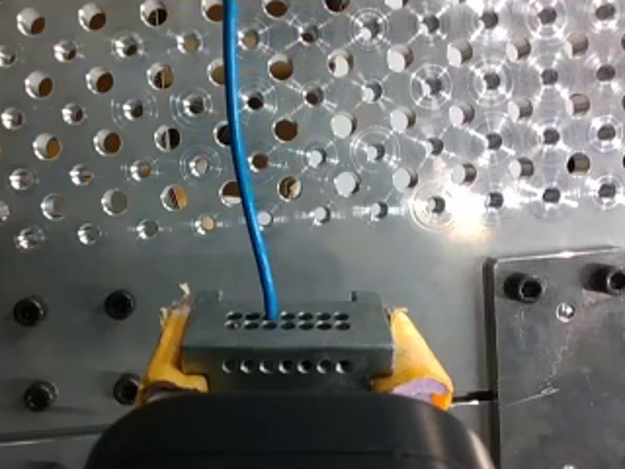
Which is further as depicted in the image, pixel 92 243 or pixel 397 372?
pixel 92 243

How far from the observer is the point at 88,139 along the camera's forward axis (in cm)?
19.5

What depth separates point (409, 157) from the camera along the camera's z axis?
20.6 centimetres

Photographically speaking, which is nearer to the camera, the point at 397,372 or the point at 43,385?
the point at 397,372

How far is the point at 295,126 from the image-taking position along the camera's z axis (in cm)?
20.1

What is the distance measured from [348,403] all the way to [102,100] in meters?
0.15

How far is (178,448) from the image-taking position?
0.07m

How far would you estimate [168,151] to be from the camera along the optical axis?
19.8cm

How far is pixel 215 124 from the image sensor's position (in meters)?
0.20

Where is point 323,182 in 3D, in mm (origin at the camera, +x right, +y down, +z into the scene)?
(4, -18, 204)

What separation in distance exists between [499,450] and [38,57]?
20.9 centimetres

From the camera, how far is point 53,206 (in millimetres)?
196

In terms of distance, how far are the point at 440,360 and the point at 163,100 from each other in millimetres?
133

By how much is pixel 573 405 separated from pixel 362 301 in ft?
0.42

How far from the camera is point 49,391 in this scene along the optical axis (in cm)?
19.9

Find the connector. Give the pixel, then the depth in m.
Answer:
[286,339], 0.112 m

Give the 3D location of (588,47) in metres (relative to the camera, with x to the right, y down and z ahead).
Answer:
(0.093, -0.063, 0.208)
